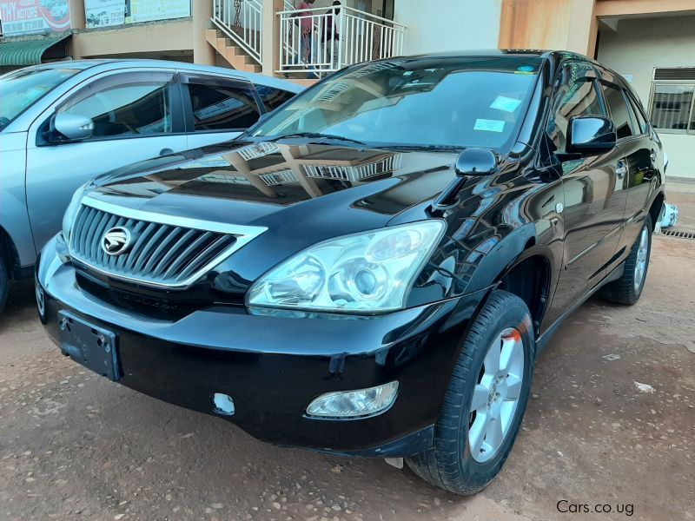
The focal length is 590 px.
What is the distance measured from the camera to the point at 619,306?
4.50m

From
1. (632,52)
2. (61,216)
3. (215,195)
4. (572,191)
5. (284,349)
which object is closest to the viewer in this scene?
(284,349)

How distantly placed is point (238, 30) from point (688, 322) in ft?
35.0

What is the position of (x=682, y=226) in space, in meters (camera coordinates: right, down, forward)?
(4.45, -0.46, 7.78)

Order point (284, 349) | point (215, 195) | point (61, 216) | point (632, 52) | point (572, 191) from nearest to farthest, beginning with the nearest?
point (284, 349) → point (215, 195) → point (572, 191) → point (61, 216) → point (632, 52)

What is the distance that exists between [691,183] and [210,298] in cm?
1031

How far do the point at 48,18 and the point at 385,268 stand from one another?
676 inches

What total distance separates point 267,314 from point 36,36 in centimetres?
1720

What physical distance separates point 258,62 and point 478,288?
34.7 feet

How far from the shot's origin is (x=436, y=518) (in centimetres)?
208

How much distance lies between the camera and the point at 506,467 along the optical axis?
2387mm

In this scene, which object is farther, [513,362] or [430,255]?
[513,362]

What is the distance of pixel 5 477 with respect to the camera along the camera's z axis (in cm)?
220

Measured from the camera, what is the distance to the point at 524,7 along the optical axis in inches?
403

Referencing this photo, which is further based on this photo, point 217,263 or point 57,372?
point 57,372

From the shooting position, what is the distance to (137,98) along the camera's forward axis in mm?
4289

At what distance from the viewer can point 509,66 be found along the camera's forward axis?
2.94 metres

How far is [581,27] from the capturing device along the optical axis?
30.5ft

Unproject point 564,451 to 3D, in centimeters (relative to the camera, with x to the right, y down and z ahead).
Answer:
(92, 82, 250)

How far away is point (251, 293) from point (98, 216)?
799 millimetres

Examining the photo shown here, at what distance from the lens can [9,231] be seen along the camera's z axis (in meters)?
3.45

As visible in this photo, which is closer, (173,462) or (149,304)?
(149,304)

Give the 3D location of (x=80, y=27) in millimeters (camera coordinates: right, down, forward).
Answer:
(-6782, -5922, 14875)
